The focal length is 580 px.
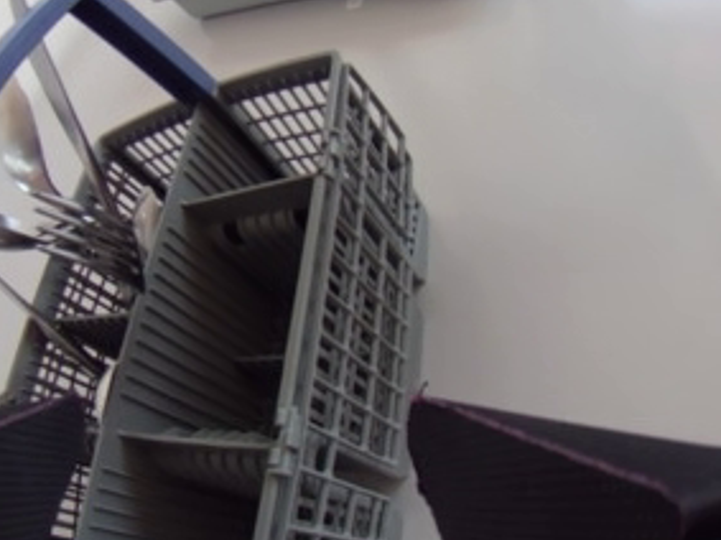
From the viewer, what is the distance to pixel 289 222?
238 millimetres

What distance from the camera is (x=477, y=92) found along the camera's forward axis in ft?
1.135

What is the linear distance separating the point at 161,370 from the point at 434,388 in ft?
0.414

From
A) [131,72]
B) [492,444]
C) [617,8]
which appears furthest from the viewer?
[131,72]

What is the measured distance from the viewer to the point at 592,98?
1.010 feet

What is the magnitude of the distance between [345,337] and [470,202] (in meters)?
0.141

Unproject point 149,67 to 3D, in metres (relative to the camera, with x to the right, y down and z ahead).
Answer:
(-0.089, -0.089, 0.227)

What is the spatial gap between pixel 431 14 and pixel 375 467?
32.2 centimetres

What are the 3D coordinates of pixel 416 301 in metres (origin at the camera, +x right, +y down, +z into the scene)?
(0.026, 0.015, 0.269)

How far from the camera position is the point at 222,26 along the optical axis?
530mm

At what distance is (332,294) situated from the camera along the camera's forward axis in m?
0.195

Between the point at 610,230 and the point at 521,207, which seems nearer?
the point at 610,230

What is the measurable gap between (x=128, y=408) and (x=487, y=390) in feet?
0.516

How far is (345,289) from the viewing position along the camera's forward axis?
0.202 m

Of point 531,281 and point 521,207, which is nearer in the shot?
point 531,281

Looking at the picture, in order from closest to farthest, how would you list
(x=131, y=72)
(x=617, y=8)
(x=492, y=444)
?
(x=492, y=444)
(x=617, y=8)
(x=131, y=72)

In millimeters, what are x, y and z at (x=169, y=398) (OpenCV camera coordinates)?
(-77, 54, 224)

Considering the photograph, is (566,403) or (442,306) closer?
(566,403)

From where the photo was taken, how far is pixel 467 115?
1.119 ft

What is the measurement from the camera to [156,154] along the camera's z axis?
28.8 cm

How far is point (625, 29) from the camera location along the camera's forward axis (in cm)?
31.8

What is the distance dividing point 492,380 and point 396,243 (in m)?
0.080

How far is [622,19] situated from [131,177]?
0.319 metres
